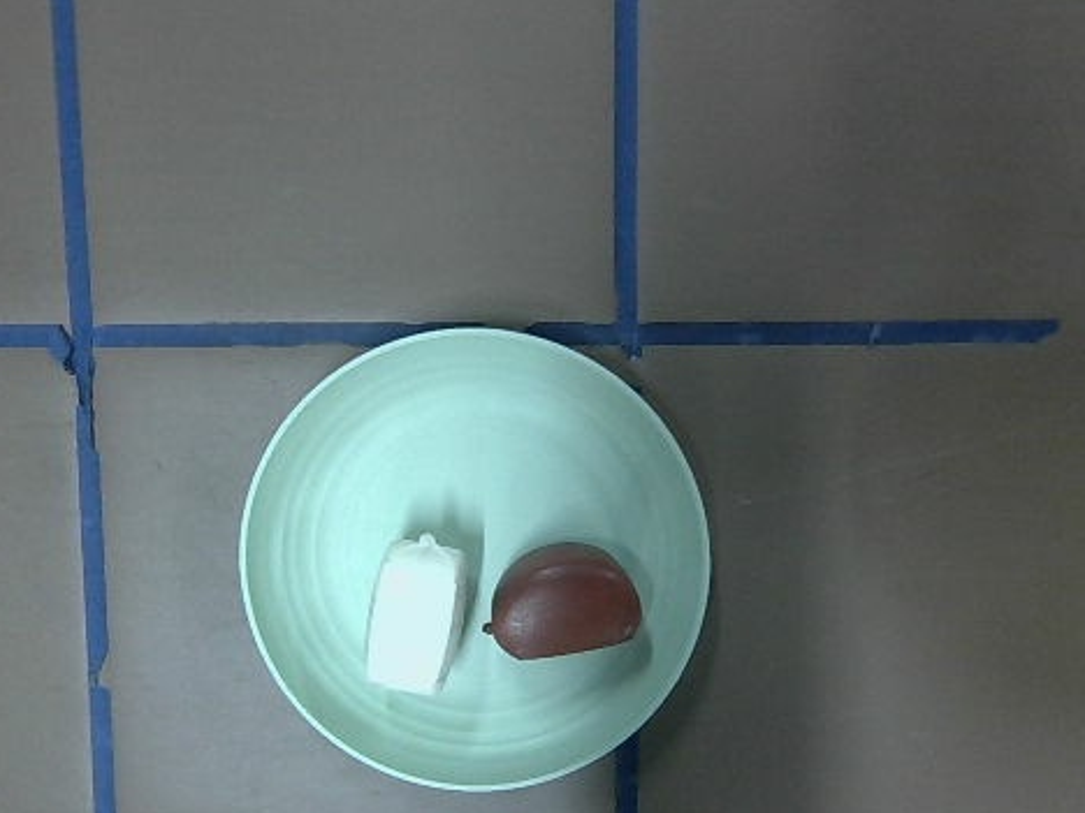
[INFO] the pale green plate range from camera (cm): 47.7
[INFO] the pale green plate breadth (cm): 20.0
